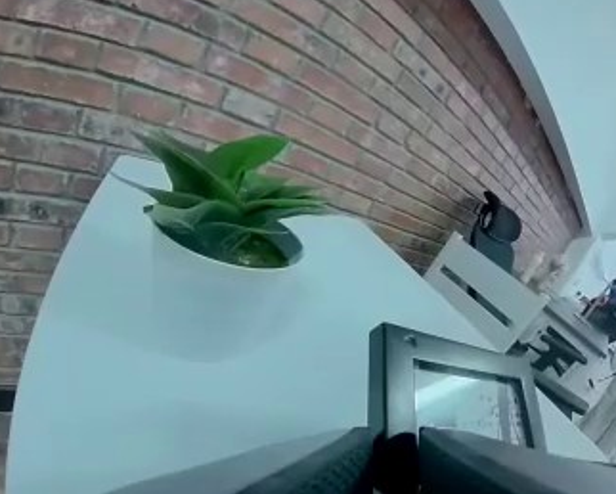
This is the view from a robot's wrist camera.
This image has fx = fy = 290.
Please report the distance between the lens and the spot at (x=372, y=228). 35.8 inches
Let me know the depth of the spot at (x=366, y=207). 33.7 inches
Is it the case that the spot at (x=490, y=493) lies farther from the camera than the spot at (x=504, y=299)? no
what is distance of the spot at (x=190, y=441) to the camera 6.1 inches
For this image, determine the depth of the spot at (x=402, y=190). 34.5 inches
